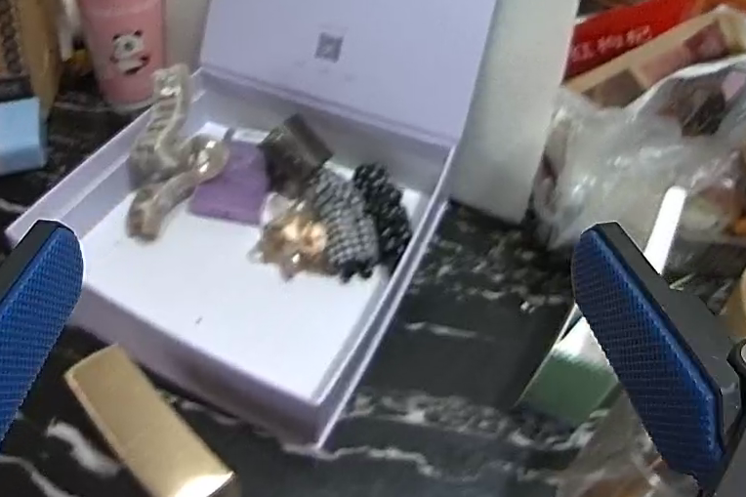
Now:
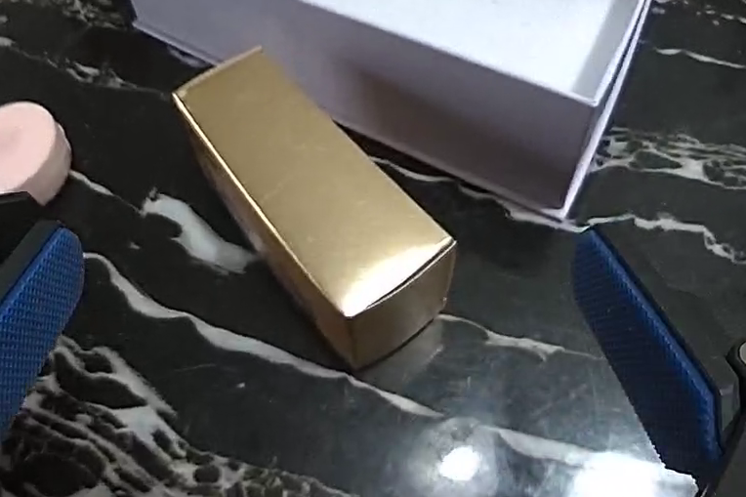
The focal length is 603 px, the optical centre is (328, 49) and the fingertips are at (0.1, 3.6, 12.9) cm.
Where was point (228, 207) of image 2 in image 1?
[104, 436]
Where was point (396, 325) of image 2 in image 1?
out of view
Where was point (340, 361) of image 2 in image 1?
out of view
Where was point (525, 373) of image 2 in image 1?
out of view
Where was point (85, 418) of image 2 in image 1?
out of view
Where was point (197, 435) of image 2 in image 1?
out of view
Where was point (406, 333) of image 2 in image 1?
out of view
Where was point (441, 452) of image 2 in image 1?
out of view
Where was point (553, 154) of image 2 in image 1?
[301, 421]
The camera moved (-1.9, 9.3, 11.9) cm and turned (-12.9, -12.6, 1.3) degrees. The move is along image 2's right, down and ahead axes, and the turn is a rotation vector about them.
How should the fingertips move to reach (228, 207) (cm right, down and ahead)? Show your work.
Same point in image 1: (104, 436)
Lens distortion: too large to triangulate
Estimated depth ≈ 20.3 cm
Right of the camera ≈ -3.5 cm
Down from the camera ≈ 5.5 cm
Offset = (right, down, depth) − fingertips = (-3.5, 5.5, 20.3) − (0.1, 3.6, 12.9) = (-3.6, 1.9, 7.4) cm
Would the fingertips close on that exact spot? no
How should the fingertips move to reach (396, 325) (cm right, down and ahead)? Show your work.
Same point in image 1: out of view, so can't triangulate
Estimated depth ≈ 15.7 cm
Right of the camera ≈ 1.9 cm
Down from the camera ≈ 7.8 cm
Offset = (right, down, depth) − fingertips = (1.9, 7.8, 15.7) − (0.1, 3.6, 12.9) = (1.8, 4.2, 2.8) cm
Would the fingertips close on that exact spot? no
